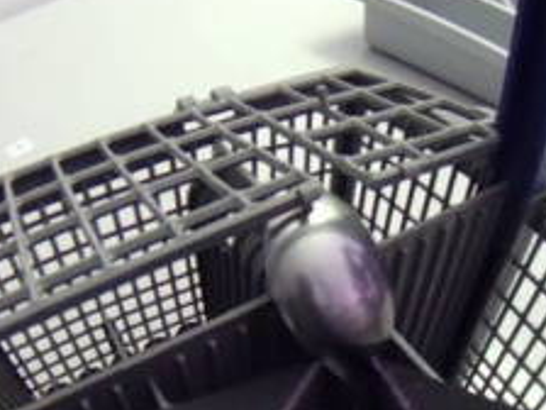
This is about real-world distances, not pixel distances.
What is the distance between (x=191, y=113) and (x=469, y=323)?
10.3 centimetres

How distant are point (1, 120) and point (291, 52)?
9.54 inches

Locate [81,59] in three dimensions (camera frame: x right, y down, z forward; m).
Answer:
(-0.169, -0.126, 0.451)

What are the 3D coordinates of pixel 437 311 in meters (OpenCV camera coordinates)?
(0.046, 0.030, 0.149)

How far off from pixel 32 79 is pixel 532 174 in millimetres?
413

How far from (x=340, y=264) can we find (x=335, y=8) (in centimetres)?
48.4

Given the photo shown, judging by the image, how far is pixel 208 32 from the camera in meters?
0.48

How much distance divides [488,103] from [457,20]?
4.08 inches

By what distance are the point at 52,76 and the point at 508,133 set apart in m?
0.40

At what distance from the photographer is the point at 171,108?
38.9 centimetres

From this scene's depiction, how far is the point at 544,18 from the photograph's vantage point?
108 mm

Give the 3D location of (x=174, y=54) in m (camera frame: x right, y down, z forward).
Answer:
(-0.085, -0.126, 0.451)

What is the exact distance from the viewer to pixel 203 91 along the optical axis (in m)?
0.41

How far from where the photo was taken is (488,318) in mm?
162

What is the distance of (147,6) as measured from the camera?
0.54m

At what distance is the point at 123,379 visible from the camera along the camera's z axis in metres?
0.10

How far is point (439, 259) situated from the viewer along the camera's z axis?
0.447ft

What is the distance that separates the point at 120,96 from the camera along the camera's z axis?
40.3 cm

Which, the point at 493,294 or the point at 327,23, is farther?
the point at 327,23
